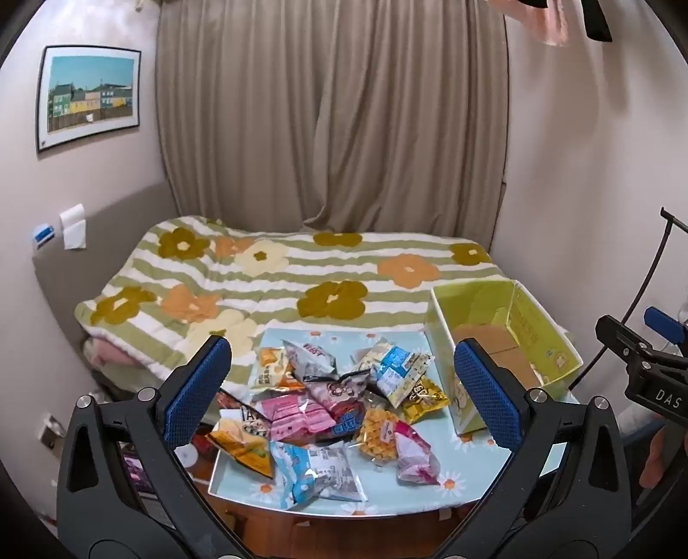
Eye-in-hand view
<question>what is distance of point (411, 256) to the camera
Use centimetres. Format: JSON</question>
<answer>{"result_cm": 137.9}</answer>
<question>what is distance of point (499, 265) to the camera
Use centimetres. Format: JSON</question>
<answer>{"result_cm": 135.5}</answer>
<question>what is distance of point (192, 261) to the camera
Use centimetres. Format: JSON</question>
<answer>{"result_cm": 120.3}</answer>
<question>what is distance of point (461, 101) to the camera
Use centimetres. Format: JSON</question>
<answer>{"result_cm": 103.5}</answer>
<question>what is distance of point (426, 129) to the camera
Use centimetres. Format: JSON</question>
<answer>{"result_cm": 116.0}</answer>
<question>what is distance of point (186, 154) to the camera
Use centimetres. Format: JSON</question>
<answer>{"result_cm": 123.1}</answer>
